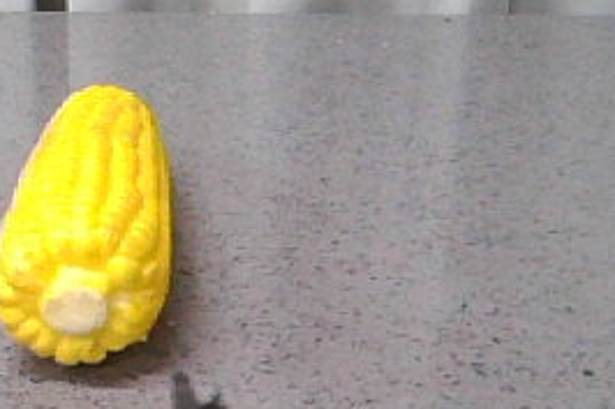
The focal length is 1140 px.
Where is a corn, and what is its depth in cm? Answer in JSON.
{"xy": [89, 222], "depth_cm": 30.5}
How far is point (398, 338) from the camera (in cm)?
33.3
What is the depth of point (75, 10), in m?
0.71
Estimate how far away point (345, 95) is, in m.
0.55
